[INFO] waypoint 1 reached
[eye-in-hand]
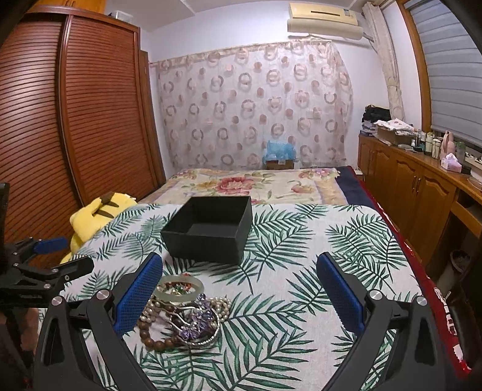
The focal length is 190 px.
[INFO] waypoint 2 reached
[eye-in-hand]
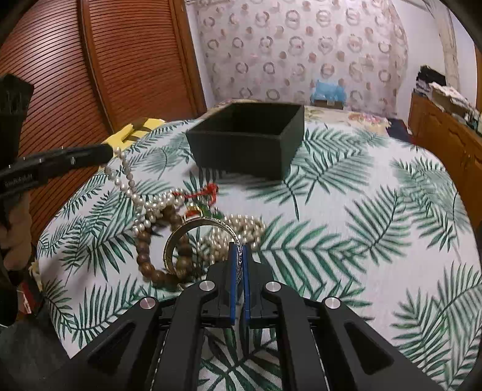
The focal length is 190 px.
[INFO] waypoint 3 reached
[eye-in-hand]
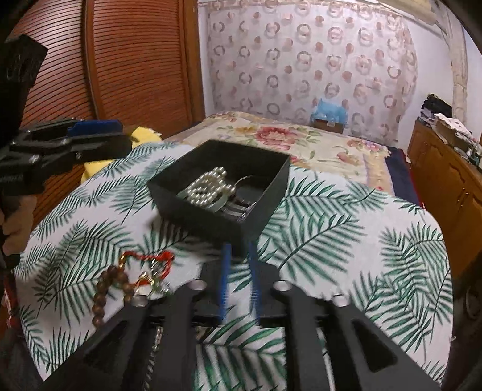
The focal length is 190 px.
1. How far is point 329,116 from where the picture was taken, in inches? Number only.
64.5
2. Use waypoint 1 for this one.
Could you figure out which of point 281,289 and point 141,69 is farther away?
point 141,69
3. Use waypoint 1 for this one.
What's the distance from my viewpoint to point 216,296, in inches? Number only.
9.0
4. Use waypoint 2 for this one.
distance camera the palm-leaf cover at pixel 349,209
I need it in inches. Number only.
6.6
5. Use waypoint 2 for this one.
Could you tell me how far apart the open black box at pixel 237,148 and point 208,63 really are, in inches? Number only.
91.2
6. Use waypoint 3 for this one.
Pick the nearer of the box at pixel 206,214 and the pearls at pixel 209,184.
box
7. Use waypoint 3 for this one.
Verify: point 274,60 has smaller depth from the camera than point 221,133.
no
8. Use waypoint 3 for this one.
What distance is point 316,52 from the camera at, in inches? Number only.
54.1
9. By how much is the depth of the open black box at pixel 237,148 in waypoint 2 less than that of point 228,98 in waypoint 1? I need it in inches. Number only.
69.2
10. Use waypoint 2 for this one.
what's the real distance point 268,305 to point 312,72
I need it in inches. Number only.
85.1
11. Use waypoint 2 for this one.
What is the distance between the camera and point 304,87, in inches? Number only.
68.5
